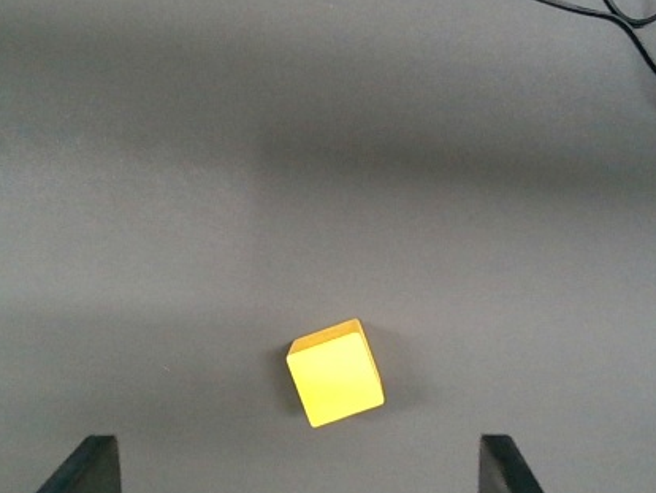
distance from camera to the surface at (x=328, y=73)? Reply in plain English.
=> I'd estimate 0.431m.
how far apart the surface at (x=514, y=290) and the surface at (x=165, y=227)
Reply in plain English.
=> 0.253m
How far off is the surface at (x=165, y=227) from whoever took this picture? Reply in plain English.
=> 0.440m, roughly.
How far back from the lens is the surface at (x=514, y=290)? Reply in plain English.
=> I'd say 0.436m.
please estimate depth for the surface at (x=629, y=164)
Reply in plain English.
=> The camera is 0.429m from the surface at (x=629, y=164).
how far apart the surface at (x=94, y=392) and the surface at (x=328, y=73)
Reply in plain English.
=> It comes to 0.286m.
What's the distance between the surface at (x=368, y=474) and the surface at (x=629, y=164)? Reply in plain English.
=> About 0.290m, straight-line.
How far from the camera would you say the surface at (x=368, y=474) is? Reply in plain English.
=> Looks like 0.445m.
